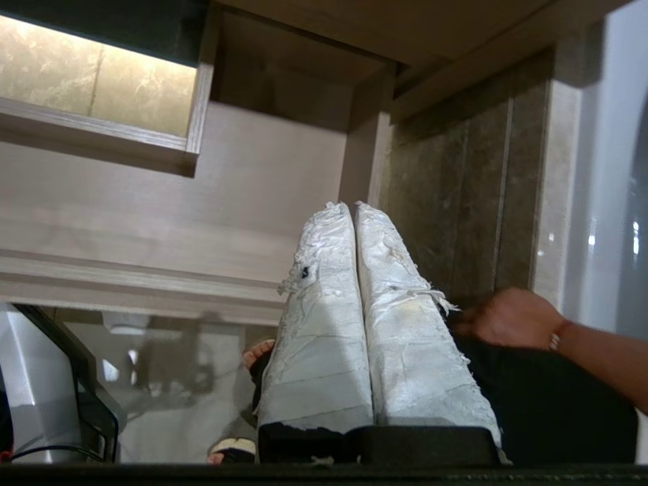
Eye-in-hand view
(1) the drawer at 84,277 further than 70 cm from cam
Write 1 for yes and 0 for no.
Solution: 0
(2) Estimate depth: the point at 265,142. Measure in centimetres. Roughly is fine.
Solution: 69 cm
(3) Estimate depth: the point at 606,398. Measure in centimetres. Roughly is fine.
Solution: 36 cm
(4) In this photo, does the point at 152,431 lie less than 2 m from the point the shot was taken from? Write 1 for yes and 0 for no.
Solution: 1
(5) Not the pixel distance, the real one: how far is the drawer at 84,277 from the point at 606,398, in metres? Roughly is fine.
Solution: 0.53 m
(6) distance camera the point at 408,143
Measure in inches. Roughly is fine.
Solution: 31 in
